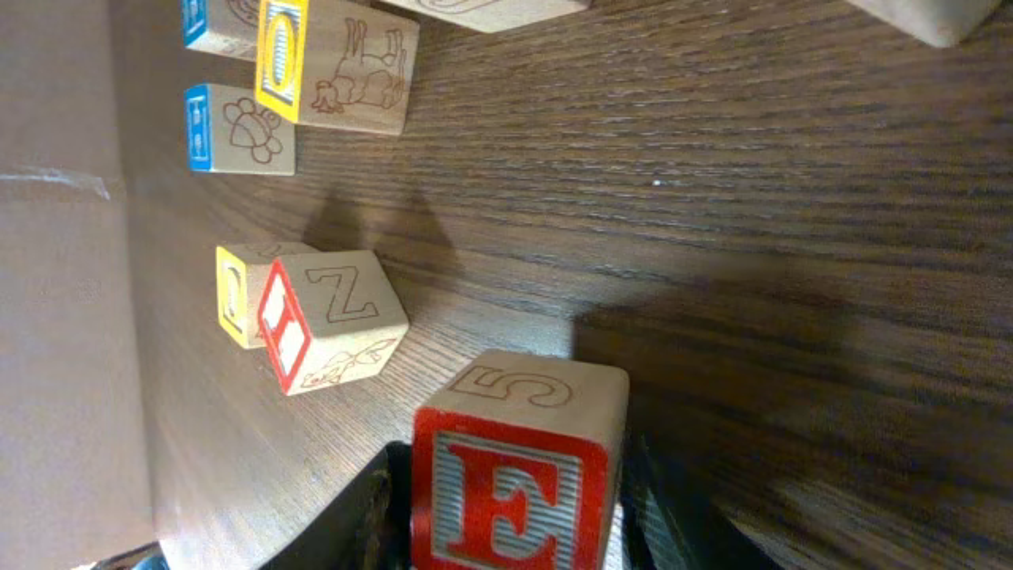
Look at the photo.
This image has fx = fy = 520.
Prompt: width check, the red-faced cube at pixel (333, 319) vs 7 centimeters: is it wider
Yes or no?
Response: No.

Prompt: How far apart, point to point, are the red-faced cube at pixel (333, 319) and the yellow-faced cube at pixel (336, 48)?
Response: About 6.8 centimeters.

